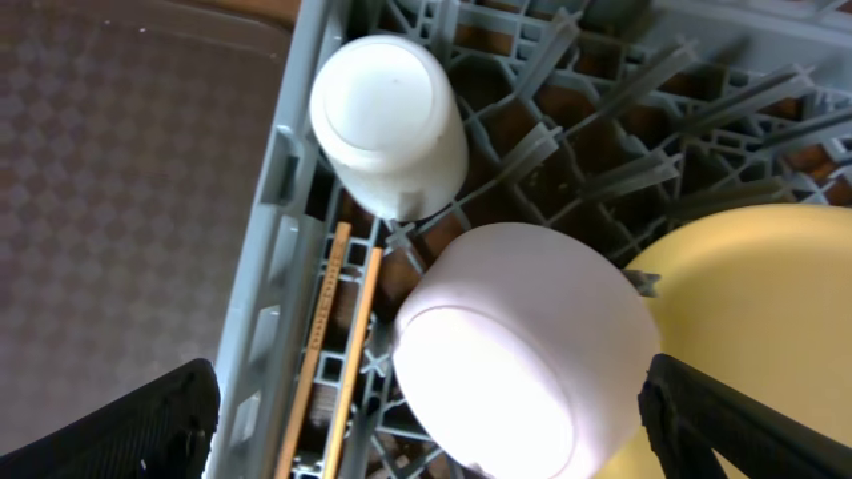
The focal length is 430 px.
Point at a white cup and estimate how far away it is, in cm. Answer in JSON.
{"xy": [389, 123], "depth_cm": 16.7}
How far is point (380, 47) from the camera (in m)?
0.169
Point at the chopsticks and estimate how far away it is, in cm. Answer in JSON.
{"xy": [356, 349], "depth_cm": 24.3}
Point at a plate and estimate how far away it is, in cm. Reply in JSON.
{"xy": [766, 272], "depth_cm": 18.1}
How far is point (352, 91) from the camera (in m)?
0.168
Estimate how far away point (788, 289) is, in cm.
17.4
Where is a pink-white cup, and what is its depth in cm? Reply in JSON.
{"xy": [526, 349], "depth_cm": 15.1}
